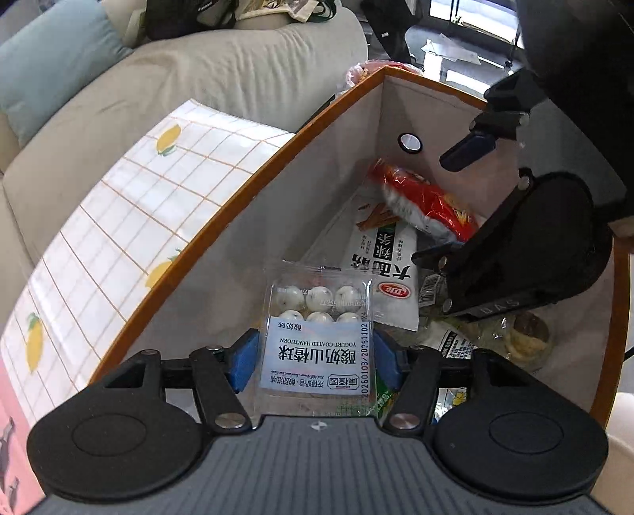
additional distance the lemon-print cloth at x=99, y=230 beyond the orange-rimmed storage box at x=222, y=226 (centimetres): 15.2
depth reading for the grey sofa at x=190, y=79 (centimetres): 43.2
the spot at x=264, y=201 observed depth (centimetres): 14.7
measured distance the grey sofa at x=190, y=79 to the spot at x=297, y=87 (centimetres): 25.7
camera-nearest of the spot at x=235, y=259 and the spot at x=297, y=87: spot at x=235, y=259
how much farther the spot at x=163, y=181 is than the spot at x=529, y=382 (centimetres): 23.5
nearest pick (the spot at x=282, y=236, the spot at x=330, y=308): spot at x=330, y=308
